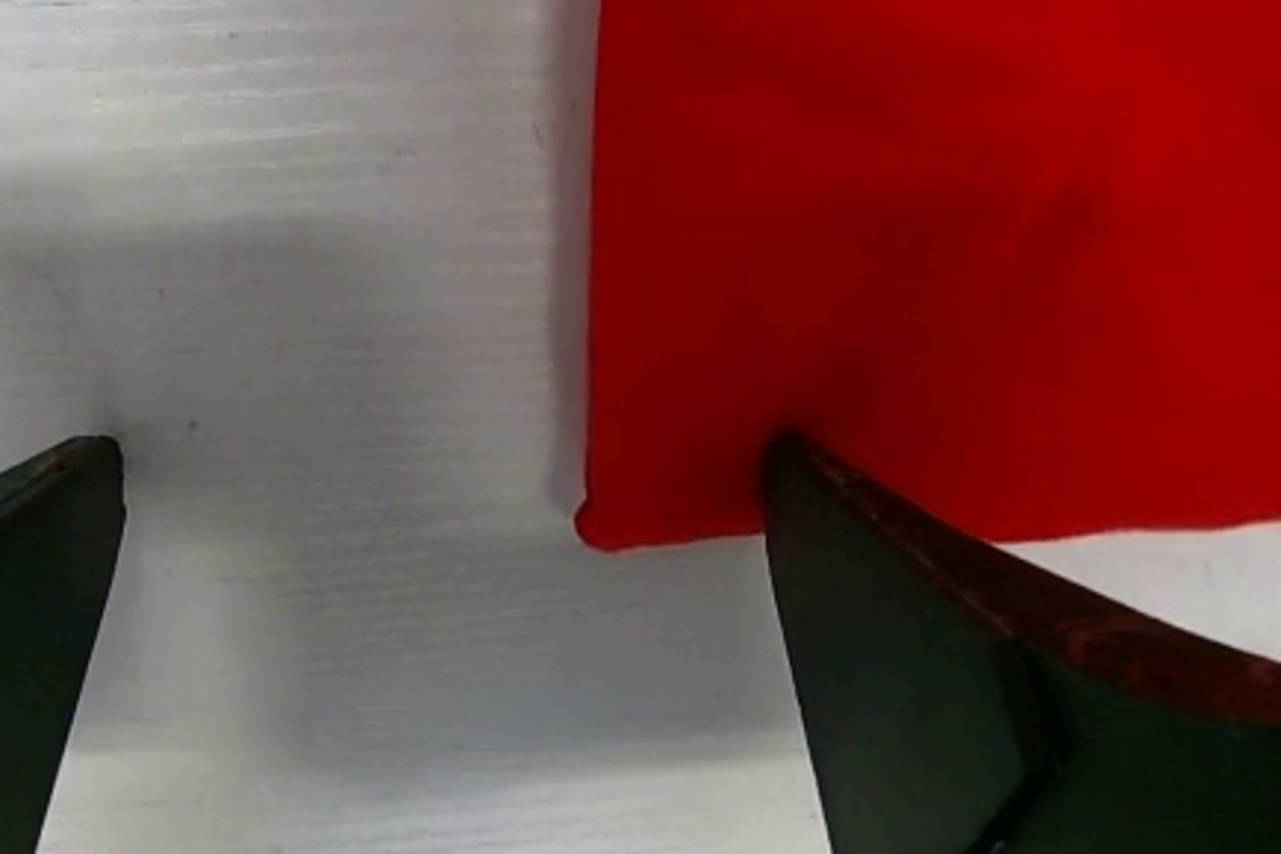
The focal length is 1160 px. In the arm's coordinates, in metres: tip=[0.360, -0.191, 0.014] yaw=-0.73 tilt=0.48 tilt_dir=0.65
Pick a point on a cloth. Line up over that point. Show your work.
Cloth: pixel (1020, 139)
Where the gripper would land: (435, 455)
Error right in the image ~ 0.068 m
Error up in the image ~ 0.042 m
Image right, in the arm's axes = (cos(yaw), sin(yaw)) = (cos(-0.73), sin(-0.73)) = (0.745, -0.667)
Image up, in the arm's axes = (-sin(yaw), cos(yaw)) = (0.667, 0.745)
Move = error right * image right + error up * image up = 0.068 * (0.745, -0.667) + 0.042 * (0.667, 0.745) = (0.079, -0.014) m
Goal = tip + move = (0.360, -0.191) + (0.079, -0.014) = (0.439, -0.205) m
Distance to move = sqrt(0.079**2 + (-0.014)**2) = 0.080 m
Lined up before the move (within 0.02 m)? 0.080 >= 0.02, so no
